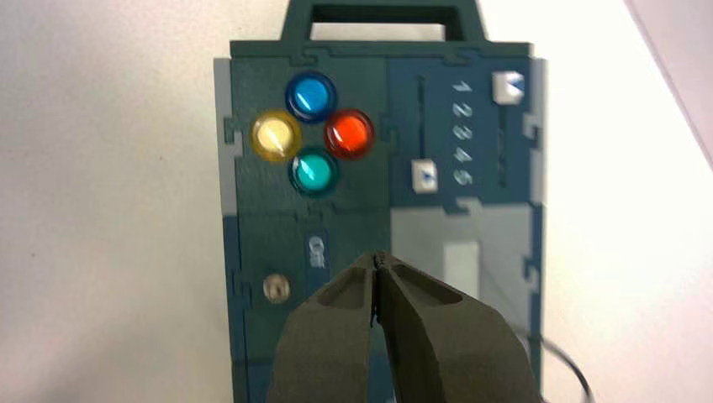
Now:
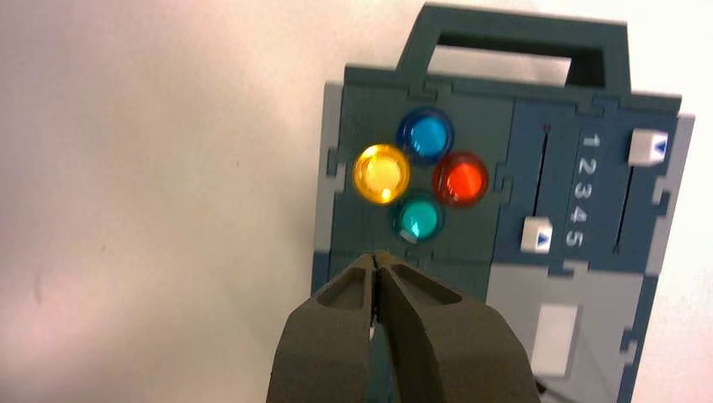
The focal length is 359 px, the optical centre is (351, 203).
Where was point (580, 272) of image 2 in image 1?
[475, 208]
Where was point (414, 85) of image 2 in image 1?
[294, 53]
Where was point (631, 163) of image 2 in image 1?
[496, 102]
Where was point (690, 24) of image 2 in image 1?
out of view
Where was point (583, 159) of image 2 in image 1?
[455, 104]
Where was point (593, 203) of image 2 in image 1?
[473, 143]
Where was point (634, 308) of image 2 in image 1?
[528, 237]
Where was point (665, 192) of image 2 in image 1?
[534, 126]
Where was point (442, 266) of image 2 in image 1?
[345, 217]
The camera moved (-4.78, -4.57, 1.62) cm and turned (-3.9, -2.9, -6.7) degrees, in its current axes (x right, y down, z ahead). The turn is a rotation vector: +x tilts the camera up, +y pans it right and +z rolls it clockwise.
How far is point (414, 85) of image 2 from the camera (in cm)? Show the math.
In image 1: (294, 53)
Lens distortion: small
Corrected for the turn = (294, 53) rotated by (3.9, 2.9, 6.7) degrees = (331, 20)
Parallax in x = 331 - 414 = -83 px
Pixels from centre = 331 - 351 = -20 px
Depth = (focal length * move right - pixels from centre * move ahead) / parallax = (359 * (-4.78) - (-20) * 1.62) / (-83) = (-1716.02 - (-32.4)) / (-83) = -1683.62 / (-83) = 20.3 cm
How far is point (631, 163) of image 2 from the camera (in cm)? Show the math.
In image 1: (496, 102)
Lens distortion: small
Corrected for the turn = (496, 102) rotated by (3.9, 2.9, 6.7) degrees = (534, 92)
Parallax in x = 534 - 631 = -97 px
Pixels from centre = 534 - 351 = 183 px
Depth = (focal length * move right - pixels from centre * move ahead) / parallax = (359 * (-4.78) - 183 * 1.62) / (-97) = (-1716.02 - 296.46) / (-97) = -2012.48 / (-97) = 20.7 cm
